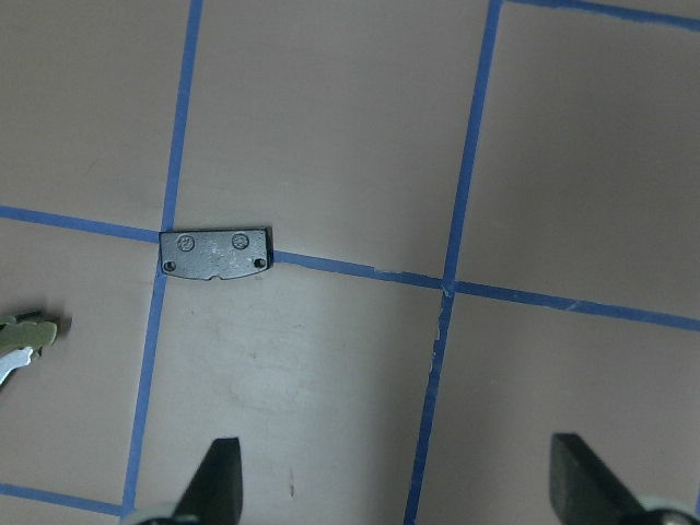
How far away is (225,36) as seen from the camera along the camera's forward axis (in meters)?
0.446

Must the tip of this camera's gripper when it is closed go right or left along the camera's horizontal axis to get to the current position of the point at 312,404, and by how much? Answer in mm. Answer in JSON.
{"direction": "left", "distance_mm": 50}

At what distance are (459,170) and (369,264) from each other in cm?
11.4

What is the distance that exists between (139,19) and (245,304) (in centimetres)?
27.0

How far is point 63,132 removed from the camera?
0.453m

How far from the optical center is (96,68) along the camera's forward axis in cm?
45.0

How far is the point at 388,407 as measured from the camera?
450 mm

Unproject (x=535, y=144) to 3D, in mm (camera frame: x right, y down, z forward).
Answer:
(157, -101, 440)

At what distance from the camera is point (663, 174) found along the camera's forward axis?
0.437m

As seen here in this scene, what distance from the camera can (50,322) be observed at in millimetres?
454

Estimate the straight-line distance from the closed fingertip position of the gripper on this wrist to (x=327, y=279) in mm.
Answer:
293

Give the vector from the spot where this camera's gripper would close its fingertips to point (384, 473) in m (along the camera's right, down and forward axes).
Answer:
(0.015, 0.130, 0.291)

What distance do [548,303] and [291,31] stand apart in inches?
12.92

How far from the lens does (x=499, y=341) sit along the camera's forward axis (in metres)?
0.445

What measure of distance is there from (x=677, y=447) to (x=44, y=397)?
0.568 meters

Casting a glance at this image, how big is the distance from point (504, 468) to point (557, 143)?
289mm

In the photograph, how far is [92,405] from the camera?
45.8 centimetres

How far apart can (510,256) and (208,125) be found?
0.952ft

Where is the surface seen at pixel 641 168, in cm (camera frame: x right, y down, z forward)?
(24.8, -8.0, 43.7)

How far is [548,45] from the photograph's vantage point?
17.19 inches

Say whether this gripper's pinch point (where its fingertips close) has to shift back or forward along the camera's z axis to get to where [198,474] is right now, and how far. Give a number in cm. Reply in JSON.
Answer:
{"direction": "back", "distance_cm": 3.7}

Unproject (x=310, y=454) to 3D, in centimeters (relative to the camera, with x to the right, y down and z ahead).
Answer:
(-4.0, 17.3, 45.3)
